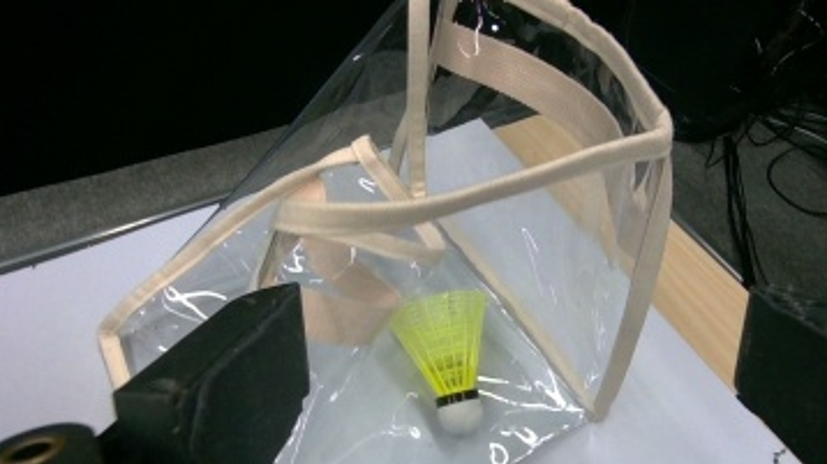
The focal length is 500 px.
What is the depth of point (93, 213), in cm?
114.1
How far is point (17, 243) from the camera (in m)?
1.075
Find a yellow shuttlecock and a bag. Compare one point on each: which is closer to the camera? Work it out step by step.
Yellow shuttlecock: at (437, 322), depth ≈ 29.7 cm
Bag: at (453, 197), depth ≈ 15.0 cm
Depths: 15.0 < 29.7
Closer to the camera: bag
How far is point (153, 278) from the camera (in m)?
0.299
